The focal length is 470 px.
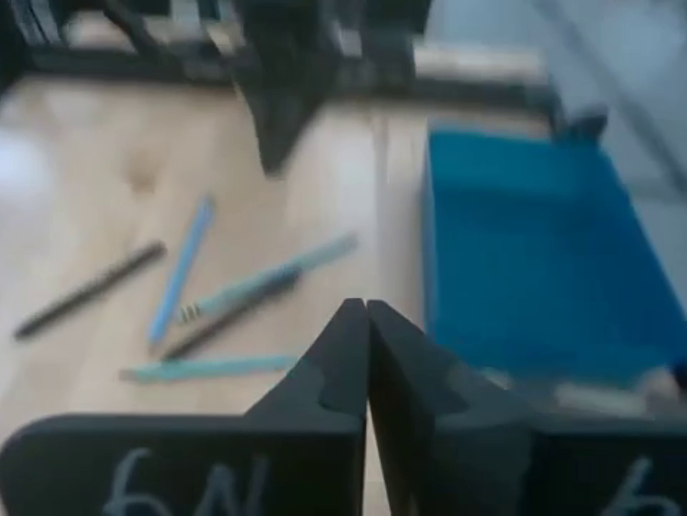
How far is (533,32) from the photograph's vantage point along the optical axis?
2.926 metres

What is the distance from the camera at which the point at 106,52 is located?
61.8cm

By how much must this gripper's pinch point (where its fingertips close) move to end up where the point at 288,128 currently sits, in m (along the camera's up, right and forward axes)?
(0.109, -0.044, 0.212)

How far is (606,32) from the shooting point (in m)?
3.001

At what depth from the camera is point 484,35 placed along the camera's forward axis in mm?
2844

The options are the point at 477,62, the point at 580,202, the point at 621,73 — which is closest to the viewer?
the point at 580,202

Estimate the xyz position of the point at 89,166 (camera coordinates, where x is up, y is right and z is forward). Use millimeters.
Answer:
(101, -283, 495)

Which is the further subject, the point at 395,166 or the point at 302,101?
the point at 395,166

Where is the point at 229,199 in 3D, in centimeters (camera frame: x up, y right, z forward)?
(6.1, -12.0, 48.0)

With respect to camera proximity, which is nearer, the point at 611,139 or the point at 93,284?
the point at 93,284

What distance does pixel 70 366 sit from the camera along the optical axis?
1.125 feet

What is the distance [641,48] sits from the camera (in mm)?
2870

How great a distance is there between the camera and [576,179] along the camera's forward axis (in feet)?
1.660

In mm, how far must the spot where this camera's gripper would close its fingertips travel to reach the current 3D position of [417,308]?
308

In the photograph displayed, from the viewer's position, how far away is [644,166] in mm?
2058

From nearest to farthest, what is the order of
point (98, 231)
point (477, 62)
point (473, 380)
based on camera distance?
1. point (473, 380)
2. point (98, 231)
3. point (477, 62)

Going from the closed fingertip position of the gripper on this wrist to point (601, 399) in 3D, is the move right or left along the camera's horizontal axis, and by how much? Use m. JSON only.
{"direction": "right", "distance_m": 0.196}

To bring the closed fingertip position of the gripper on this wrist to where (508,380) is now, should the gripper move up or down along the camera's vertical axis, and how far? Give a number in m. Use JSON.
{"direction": "down", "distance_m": 0.079}

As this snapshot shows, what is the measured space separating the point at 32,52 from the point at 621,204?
2.416ft

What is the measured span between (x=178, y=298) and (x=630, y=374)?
0.368m

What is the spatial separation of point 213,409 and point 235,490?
0.324m

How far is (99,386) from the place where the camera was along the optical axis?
335 mm

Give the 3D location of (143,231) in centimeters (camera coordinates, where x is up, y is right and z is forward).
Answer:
(2.6, -19.5, 44.0)

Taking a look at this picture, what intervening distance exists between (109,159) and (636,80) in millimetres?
2927

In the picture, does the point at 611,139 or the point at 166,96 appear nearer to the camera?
the point at 166,96

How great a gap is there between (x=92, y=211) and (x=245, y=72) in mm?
241

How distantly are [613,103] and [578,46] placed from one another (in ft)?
2.123
